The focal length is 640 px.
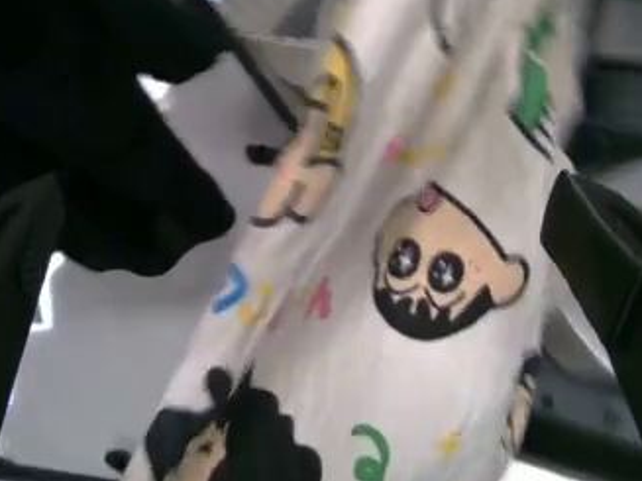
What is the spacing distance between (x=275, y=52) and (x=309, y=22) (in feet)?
0.931

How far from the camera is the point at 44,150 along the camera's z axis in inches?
29.53

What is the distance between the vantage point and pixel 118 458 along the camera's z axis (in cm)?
123.9

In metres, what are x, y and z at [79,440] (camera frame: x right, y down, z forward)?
(-0.504, 0.416, 1.295)

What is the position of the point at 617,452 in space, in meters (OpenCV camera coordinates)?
(0.155, 0.112, 0.361)

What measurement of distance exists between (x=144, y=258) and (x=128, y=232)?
0.239 feet

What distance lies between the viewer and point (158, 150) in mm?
822

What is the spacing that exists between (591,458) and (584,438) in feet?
0.036

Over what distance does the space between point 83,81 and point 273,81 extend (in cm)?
46.2

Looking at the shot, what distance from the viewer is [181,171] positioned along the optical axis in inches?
34.54

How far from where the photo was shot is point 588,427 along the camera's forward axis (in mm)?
372

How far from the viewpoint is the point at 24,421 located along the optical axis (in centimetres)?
134.7

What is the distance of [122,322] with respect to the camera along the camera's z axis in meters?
1.379

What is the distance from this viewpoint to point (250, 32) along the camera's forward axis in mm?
1154

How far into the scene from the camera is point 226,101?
154.8 centimetres

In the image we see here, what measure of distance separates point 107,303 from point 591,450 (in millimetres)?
1225

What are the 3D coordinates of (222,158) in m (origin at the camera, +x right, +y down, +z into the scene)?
(-0.236, -0.194, 1.483)
